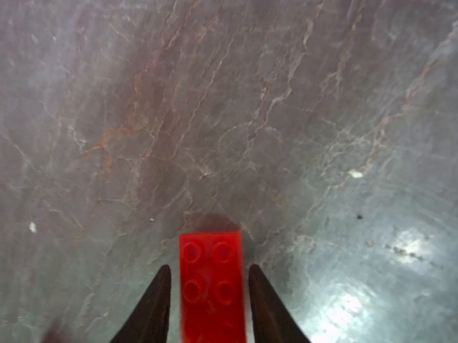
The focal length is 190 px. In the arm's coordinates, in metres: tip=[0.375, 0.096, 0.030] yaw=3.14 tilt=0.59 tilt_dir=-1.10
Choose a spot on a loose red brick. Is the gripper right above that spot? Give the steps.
Loose red brick: pixel (211, 285)
Going straight down, the gripper lands at: (211, 277)
Offset right in the picture ≈ 0.001 m
Offset up in the picture ≈ -0.002 m
Picture right, in the arm's axes = (cos(yaw), sin(yaw)) = (cos(3.14), sin(3.14)) = (-1.000, 0.002)
Picture up, in the arm's axes = (-sin(yaw), cos(yaw)) = (-0.002, -1.000)
Move = offset right × picture right + offset up × picture up = 0.001 × (-1.000, 0.002) + (-0.002) × (-0.002, -1.000) = (-0.001, 0.002) m
New position = tip + move = (0.375, 0.096) + (-0.001, 0.002) = (0.374, 0.098) m
Distance to move = √((-0.001)² + 0.002²) = 0.002 m
Lined up (within 0.02 m)? 0.002 < 0.02, so yes
